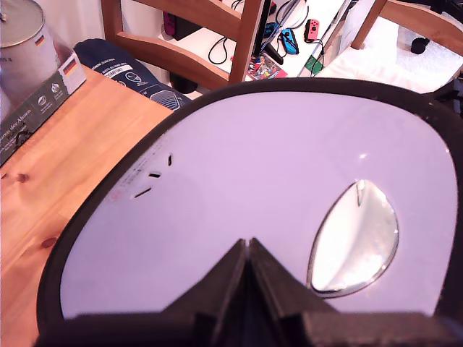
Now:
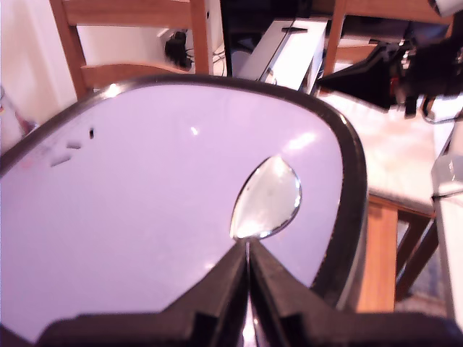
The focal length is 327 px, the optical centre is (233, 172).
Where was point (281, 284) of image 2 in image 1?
on the gripper
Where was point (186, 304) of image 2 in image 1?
on the gripper
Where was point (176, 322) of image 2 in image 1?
on the gripper
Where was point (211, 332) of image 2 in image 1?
on the gripper
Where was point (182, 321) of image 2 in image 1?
on the gripper
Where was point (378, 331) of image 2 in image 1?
on the gripper
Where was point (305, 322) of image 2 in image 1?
on the gripper
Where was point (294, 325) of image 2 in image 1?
on the gripper
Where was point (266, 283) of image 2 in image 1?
on the gripper
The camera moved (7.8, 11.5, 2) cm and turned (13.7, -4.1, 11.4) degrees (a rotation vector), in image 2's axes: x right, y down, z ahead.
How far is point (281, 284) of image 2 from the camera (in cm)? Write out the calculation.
Match in image 1: it moves with the camera, so can't triangulate
Depth by eye ≈ 9.2 cm
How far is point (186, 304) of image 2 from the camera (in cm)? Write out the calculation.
Match in image 1: it moves with the camera, so can't triangulate
Depth by eye ≈ 8.3 cm
